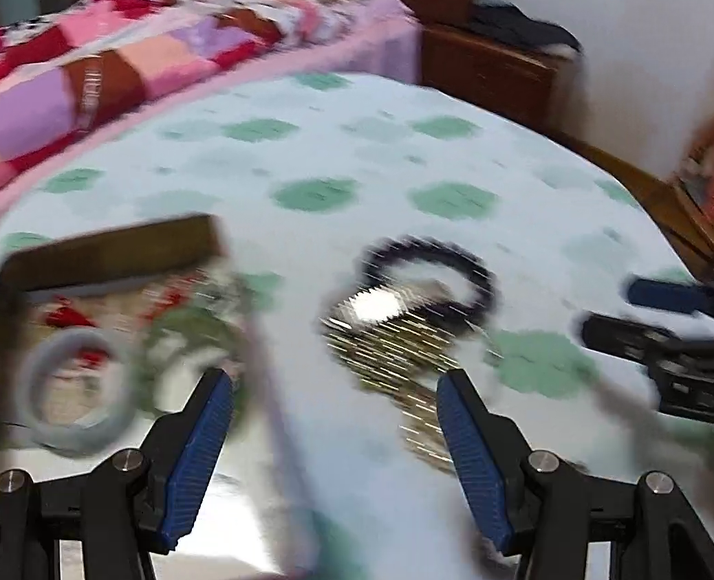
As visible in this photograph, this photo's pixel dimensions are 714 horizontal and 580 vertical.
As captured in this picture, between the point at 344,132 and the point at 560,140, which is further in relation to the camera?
the point at 560,140

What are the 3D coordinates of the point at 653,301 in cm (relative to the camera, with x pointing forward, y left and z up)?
(20.9, -17.8, -0.9)

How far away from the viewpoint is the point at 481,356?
227 mm

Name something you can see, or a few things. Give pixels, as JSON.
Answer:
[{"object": "pale jade bangle", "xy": [77, 392]}, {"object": "green bangle", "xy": [190, 357]}]

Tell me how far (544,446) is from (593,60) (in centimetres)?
170.3

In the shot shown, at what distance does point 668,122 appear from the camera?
49.44 inches

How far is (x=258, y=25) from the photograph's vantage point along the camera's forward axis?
3.255ft

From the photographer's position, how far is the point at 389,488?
0.573 feet

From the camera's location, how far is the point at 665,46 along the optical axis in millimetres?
1077

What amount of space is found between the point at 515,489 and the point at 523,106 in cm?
145.3

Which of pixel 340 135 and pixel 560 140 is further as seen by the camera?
pixel 560 140

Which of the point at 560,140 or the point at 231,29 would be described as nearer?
the point at 231,29

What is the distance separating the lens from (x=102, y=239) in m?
0.216

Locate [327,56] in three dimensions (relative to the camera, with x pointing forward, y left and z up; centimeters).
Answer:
(106.3, 7.8, 65.9)

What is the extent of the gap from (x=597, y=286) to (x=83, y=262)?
336 millimetres

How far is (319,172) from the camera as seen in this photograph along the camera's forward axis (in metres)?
0.338

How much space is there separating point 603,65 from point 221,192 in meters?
1.661

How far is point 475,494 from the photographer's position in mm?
83
